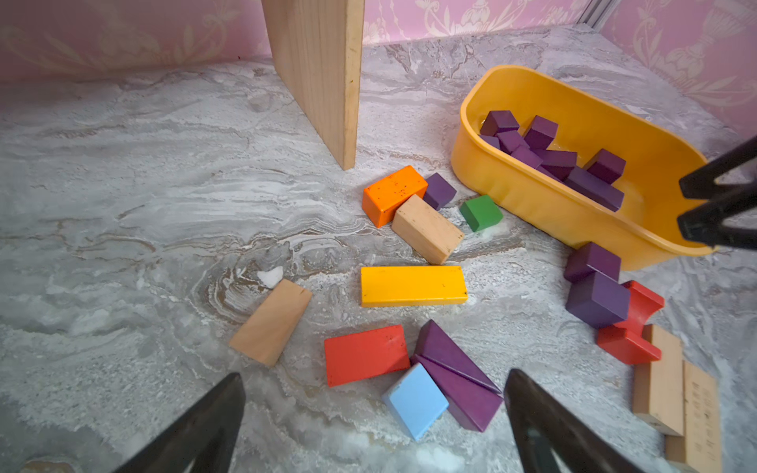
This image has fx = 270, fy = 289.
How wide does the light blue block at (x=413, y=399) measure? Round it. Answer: about 3 centimeters
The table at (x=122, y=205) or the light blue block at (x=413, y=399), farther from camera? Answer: the table
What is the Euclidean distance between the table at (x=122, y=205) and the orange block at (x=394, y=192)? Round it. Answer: about 25 centimeters
